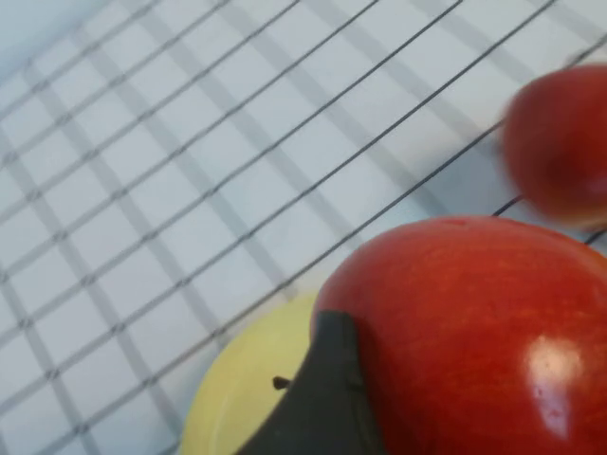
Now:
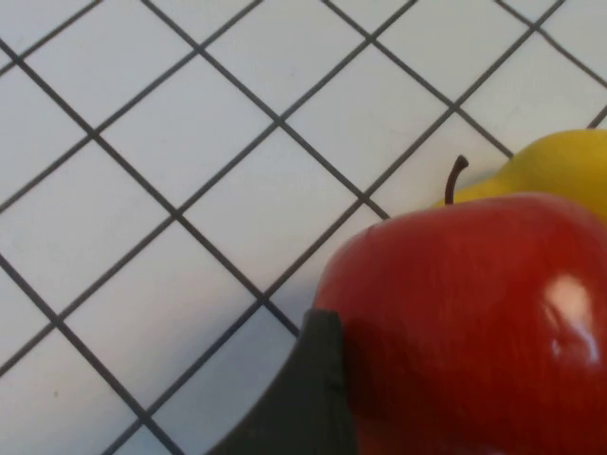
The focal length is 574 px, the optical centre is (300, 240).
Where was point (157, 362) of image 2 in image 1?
[454, 150]
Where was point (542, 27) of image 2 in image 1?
out of view
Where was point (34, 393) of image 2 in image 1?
[389, 158]
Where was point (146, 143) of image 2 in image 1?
[458, 37]
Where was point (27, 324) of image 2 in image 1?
[387, 126]
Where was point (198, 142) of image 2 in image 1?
[489, 37]
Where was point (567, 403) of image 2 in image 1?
out of view
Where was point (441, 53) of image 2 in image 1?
out of view
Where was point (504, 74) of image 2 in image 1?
out of view
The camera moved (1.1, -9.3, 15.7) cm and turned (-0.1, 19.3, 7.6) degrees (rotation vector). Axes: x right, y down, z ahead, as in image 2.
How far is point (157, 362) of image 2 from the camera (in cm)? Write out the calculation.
Match in image 1: (454, 150)
Lens distortion: small
Corrected for the turn = (454, 150) rotated by (0.1, -19.3, -7.6) degrees = (245, 145)
Parallax in y = 145 - 362 = -217 px
Pixels from centre = 145 - 240 = -95 px
Depth = (focal length · move down - pixels from centre · move ahead) / parallax = (574 · (-9.3) - (-95) · 15.7) / (-217) = (-5338.2 - (-1491.5)) / (-217) = -3846.7 / (-217) = 17.7 cm
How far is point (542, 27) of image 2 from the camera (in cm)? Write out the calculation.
Match in image 1: out of view, so can't triangulate
Estimated depth ≈ 22.1 cm
